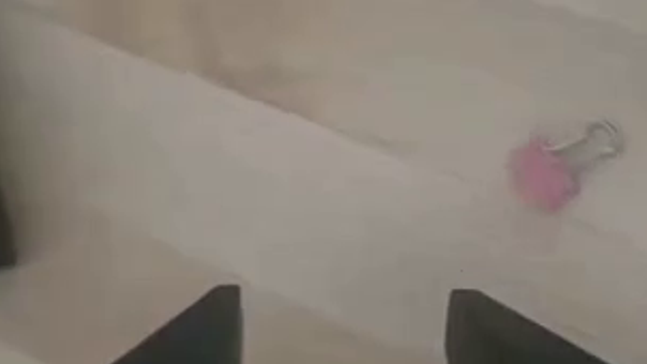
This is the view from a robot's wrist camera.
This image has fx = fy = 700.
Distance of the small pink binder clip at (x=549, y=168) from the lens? 6.8 in.
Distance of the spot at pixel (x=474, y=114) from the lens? 7.0 in.
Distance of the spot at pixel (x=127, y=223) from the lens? 7.7 in.
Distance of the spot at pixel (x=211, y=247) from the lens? 7.5 in.
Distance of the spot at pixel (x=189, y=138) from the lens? 7.6 in.
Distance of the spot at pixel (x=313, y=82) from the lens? 7.4 in.
